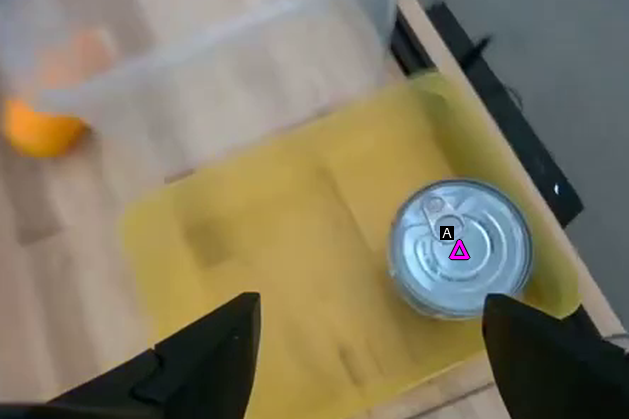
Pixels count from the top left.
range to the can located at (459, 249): 285 mm.
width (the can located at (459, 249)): 86 mm.
